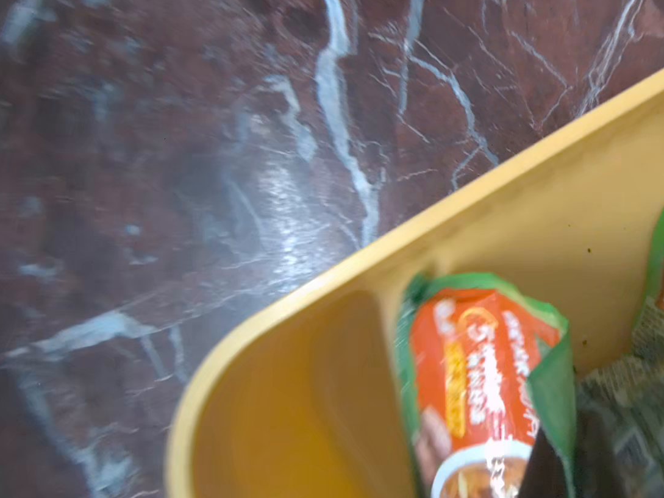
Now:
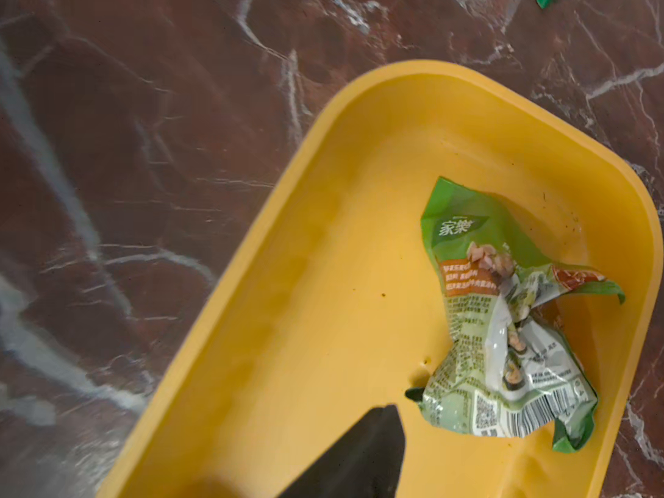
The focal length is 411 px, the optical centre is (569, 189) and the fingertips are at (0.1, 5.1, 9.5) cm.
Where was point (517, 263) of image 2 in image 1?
out of view
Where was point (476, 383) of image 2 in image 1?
[641, 423]
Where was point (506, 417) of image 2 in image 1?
[656, 488]
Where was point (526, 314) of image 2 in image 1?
out of view
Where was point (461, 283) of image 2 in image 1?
out of view
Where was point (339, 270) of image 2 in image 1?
[568, 199]
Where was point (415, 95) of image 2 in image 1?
out of view
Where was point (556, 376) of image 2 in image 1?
out of view
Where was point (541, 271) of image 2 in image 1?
out of view
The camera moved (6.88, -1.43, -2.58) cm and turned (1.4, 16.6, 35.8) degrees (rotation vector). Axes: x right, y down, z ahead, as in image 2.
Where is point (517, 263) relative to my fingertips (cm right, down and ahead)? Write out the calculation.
Same point in image 1: out of view, so can't triangulate
Depth by eye ≈ 19.6 cm
Right of the camera ≈ -2.5 cm
Down from the camera ≈ 3.3 cm
Offset = (right, down, depth) − fingertips = (-2.5, 3.3, 19.6) − (0.1, 5.1, 9.5) = (-2.6, -1.8, 10.1) cm
Between the fingers? no
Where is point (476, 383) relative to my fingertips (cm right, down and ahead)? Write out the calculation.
Same point in image 1: (641, 423)
Lens distortion: small
Without the rotation = (641, 423) rotated by (-1.4, -16.6, -35.8) degrees = (650, 375)
Parallax in x = 650 − 476 = 174 px
Pixels from centre = 650 − 569 = 81 px
Depth = (focal length × move right − pixels from centre × move ahead) ÷ parallax = (411 × 6.88 − 81 × (-2.58)) ÷ 174 = (2827.68 − (-208.98)) ÷ 174 = 3036.66 ÷ 174 = 17.5 cm
Right of the camera ≈ -3.9 cm
Down from the camera ≈ 7.7 cm
Offset = (right, down, depth) − fingertips = (-3.9, 7.7, 17.5) − (0.1, 5.1, 9.5) = (-4.0, 2.6, 8.0) cm
Between the fingers? no
